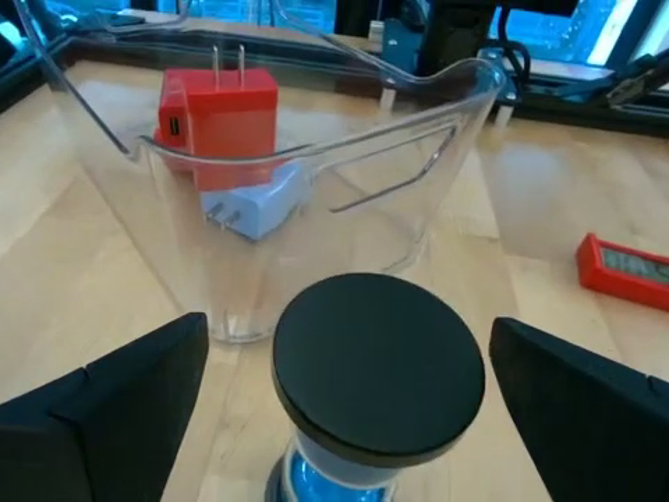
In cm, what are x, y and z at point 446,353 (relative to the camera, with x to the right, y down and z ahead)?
(2.4, 2.2, 9.7)

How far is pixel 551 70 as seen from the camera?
20.50 inches

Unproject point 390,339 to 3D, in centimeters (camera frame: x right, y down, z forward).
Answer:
(1.2, 1.9, 9.9)

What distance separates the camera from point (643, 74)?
40.5 centimetres

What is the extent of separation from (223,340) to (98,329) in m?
0.060

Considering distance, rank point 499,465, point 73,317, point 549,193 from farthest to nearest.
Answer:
point 549,193, point 73,317, point 499,465

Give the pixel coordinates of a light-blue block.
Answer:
(259,207)

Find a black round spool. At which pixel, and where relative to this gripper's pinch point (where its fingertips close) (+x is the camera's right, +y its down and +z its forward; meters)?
[378,366], offset (0.006, 0.003, -0.016)

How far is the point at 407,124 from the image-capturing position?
0.162 meters

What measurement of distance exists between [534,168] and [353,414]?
34.1 centimetres

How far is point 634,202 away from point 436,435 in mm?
343

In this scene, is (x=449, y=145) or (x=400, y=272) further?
(x=400, y=272)

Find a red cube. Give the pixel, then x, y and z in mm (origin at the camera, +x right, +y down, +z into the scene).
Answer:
(220,124), at (-58, -64, 225)

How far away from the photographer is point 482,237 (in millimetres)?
296

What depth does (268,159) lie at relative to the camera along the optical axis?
0.137m

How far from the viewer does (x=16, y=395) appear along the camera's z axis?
178 mm

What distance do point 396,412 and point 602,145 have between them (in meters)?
0.419

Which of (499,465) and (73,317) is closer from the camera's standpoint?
(499,465)

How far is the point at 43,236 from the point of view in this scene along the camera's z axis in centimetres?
24.8

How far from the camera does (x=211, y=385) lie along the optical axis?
0.634 ft
